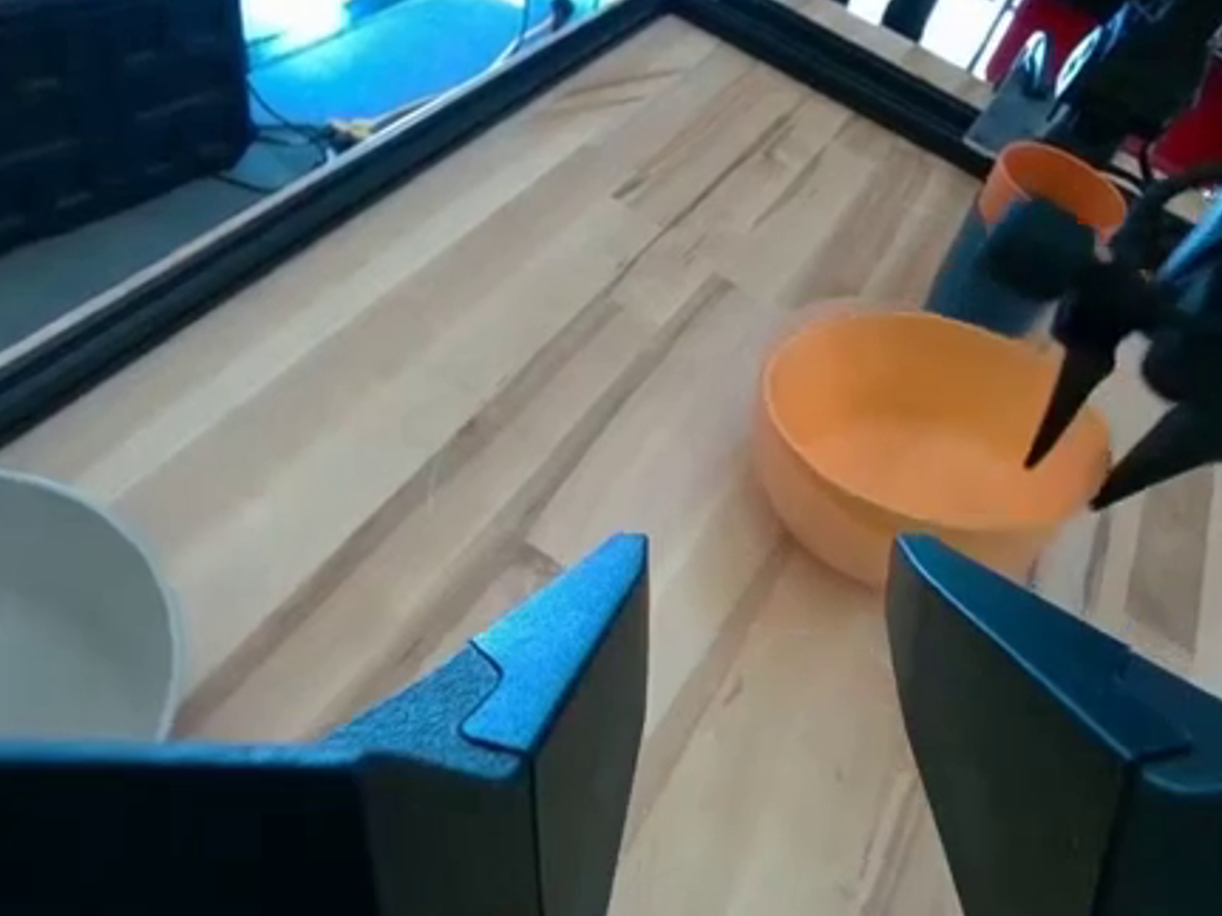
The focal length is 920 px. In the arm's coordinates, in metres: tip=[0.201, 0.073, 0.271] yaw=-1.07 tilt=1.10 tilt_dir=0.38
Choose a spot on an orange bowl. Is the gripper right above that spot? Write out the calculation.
Orange bowl: pixel (900, 392)
Spot straight below the gripper: below the picture
Offset right in the picture ≈ 0.175 m
Offset up in the picture ≈ 0.302 m
Picture right, in the arm's axes = (cos(yaw), sin(yaw)) = (cos(-1.07), sin(-1.07)) = (0.480, -0.877)
Picture up, in the arm's axes = (-sin(yaw), cos(yaw)) = (0.877, 0.480)
Move = offset right × picture right + offset up × picture up = 0.175 × (0.480, -0.877) + 0.302 × (0.877, 0.480) = (0.349, -0.009) m
Goal = tip + move = (0.201, 0.073) + (0.349, -0.009) = (0.550, 0.064) m
Distance to move = √(0.349² + (-0.009)²) = 0.349 m
Lined up (within 0.02 m)? 0.349 ≥ 0.02, so no
